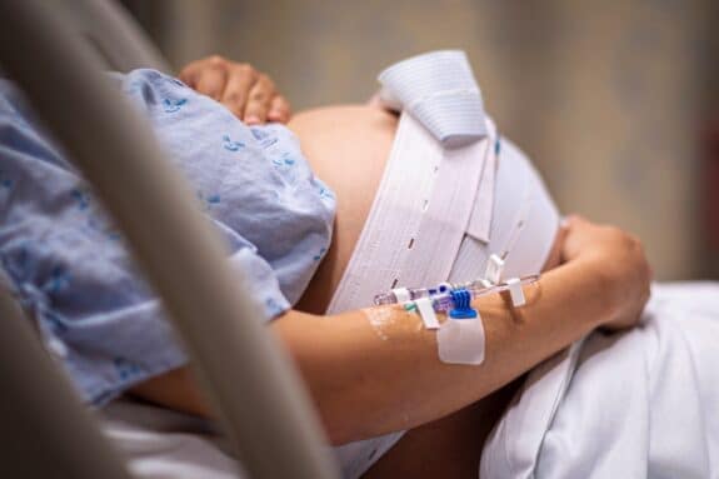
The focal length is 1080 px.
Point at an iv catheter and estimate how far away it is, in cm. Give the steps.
Position in the image: (447, 290)
Endpoints: (374, 302), (538, 279)
Size in the image = sqrt((538 - 374)^2 + (302 - 279)^2) = 166 px
Physical size: about 12.6 cm
Distance = focal length * physical size / size in the image = 1080 * 12.6 / 166 = 82.0 cm
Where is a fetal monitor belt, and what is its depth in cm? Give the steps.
Position in the image: (420, 214)
Endpoints: (338, 312), (488, 121)
Size in the image = sqrt((488 - 338)^2 + (312 - 121)^2) = 243 px
Physical size: about 19.9 cm
Distance = focal length * physical size / size in the image = 1080 * 19.9 / 243 = 88.4 cm
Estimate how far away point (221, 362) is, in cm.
59.9
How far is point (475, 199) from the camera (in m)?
0.927
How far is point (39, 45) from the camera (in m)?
0.585
